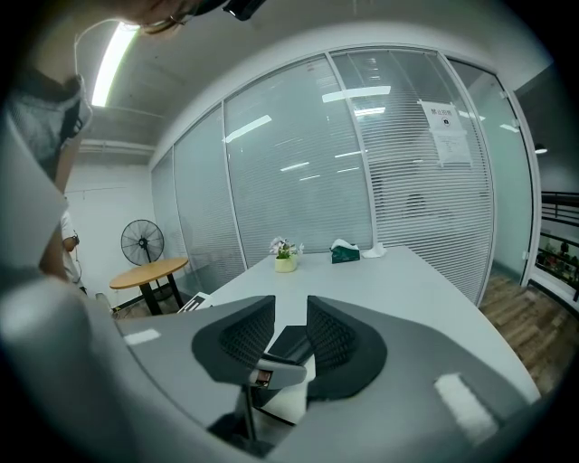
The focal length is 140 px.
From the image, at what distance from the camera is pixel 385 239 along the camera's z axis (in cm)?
77.1

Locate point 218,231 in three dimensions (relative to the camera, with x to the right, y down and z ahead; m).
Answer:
(-0.735, 0.010, 1.276)

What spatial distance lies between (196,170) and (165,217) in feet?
3.89

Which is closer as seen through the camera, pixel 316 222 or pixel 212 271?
pixel 316 222

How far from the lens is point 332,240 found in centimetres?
91.0

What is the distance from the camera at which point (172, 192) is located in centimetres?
152.9

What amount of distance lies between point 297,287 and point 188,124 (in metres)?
2.16

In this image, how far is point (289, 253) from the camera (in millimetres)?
689

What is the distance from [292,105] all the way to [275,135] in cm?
27.1

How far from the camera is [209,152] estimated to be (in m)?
1.16

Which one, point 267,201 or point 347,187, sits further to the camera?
point 267,201

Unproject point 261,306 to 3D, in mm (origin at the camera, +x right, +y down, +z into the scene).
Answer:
(-22, 56, 93)

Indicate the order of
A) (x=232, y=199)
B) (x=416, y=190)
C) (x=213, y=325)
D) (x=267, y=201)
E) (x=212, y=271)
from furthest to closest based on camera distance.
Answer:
1. (x=212, y=271)
2. (x=232, y=199)
3. (x=267, y=201)
4. (x=416, y=190)
5. (x=213, y=325)

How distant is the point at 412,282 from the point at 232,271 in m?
1.44

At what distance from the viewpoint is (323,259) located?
80.4cm

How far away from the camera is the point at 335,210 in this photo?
2.836ft

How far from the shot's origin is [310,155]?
0.85 metres

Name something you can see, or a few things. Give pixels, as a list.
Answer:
- pages (282, 401)
